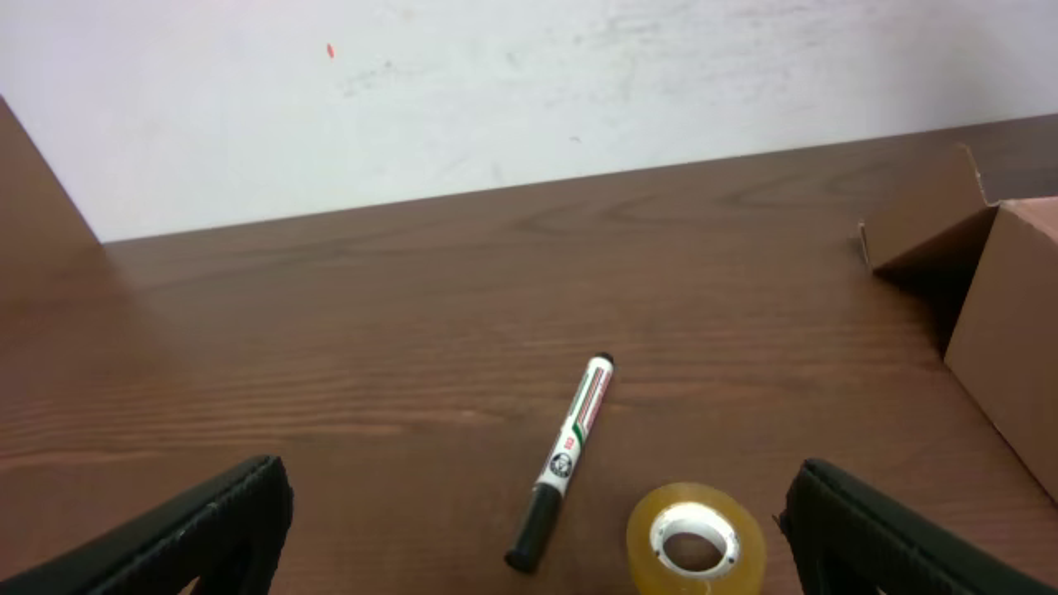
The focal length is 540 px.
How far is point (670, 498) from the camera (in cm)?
23.6
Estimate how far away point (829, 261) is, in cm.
40.3
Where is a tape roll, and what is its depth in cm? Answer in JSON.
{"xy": [681, 509], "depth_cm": 23.2}
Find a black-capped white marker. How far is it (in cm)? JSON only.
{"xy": [549, 490], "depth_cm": 25.8}
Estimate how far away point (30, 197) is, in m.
0.58
